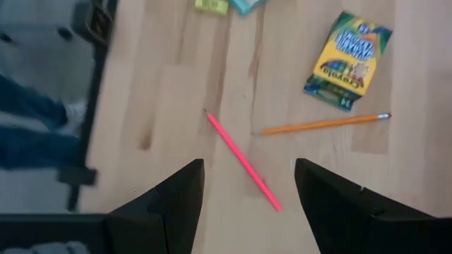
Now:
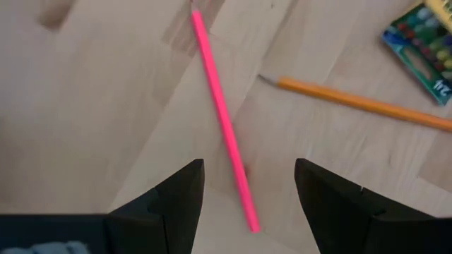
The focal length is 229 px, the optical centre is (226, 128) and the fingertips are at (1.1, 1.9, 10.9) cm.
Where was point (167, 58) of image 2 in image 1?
[204, 141]
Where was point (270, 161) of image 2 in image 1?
[274, 173]
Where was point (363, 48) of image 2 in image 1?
[297, 98]
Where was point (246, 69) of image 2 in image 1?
[244, 132]
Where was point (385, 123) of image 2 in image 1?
[324, 131]
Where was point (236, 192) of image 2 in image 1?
[262, 194]
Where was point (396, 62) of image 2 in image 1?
[317, 98]
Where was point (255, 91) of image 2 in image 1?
[253, 141]
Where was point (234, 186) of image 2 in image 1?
[260, 191]
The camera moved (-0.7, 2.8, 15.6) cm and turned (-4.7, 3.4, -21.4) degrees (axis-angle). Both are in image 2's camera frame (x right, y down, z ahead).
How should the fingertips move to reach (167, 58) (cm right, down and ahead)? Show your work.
In image 1: (204, 141)
Lens distortion: small
Without the rotation = (204, 141) rotated by (4.7, -3.4, 21.4) degrees = (191, 111)
Shift in y = 111 − 58 = 53 px
Pixels from centre = 111 − 128 = -17 px
Depth = (focal length × move down − pixels from centre × move ahead) ÷ shift = (229 × 2.8 − (-17) × 15.6) ÷ 53 = (641.2 − (-265.2)) ÷ 53 = 906.4 ÷ 53 = 17.1 cm
Right of the camera = (x − centre x) × depth ÷ focal length = (167 − 226) × 17.1 ÷ 229 = -4.4 cm
Down from the camera = (y − centre y) × depth ÷ focal length = (58 − 128) × 17.1 ÷ 229 = -5.2 cm
From the fingertips = (right, down, depth) − fingertips = (-4.4, -5.2, 17.1) − (1.1, 1.9, 10.9) = (-5.5, -7.1, 6.2) cm
Between the fingers? no
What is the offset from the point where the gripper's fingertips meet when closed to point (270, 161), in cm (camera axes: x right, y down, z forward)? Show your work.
In image 1: (274, 173)
Lens distortion: small
Without the rotation = (274, 173) rotated by (4.7, -3.4, 21.4) degrees = (244, 165)
Shift in x = 244 − 270 = -26 px
Pixels from centre = 244 − 226 = 18 px
Depth = (focal length × move right − pixels from centre × move ahead) ÷ shift = (229 × (-0.7) − 18 × 15.6) ÷ (-26) = (-160.3 − 280.8) ÷ (-26) = -441.1 ÷ (-26) = 17.0 cm
Right of the camera = (x − centre x) × depth ÷ focal length = (270 − 226) × 17.0 ÷ 229 = 3.3 cm
Down from the camera = (y − centre y) × depth ÷ focal length = (161 − 128) × 17.0 ÷ 229 = 2.4 cm
From the fingertips = (right, down, depth) − fingertips = (3.3, 2.4, 17.0) − (1.1, 1.9, 10.9) = (2.2, 0.5, 6.1) cm
Between the fingers? no
